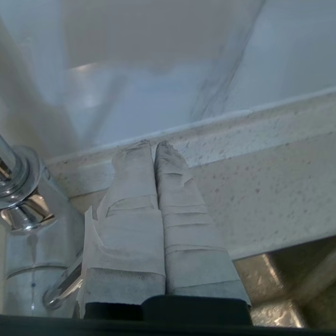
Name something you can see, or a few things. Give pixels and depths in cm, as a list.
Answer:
- faucet (18, 195): 14.1 cm

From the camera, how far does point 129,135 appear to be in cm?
21.9

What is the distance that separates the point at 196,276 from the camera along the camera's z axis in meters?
0.077

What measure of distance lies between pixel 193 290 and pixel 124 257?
0.019m

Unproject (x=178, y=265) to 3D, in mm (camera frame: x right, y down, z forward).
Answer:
(2, 25, 79)

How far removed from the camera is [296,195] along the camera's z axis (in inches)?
10.15

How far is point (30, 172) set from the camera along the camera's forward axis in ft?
0.481

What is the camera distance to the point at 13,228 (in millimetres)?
162

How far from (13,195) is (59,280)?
0.055 m

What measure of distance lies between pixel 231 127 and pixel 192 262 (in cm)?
17.5

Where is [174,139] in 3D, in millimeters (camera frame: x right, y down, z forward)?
(4, -22, 234)

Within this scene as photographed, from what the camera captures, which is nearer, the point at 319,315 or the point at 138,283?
the point at 138,283

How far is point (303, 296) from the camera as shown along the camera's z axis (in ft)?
1.278

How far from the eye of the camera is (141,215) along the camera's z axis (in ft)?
0.286

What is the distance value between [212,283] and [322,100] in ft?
0.707

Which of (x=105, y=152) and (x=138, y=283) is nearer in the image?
(x=138, y=283)

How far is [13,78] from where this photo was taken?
0.158 m

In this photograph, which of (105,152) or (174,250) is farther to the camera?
(105,152)
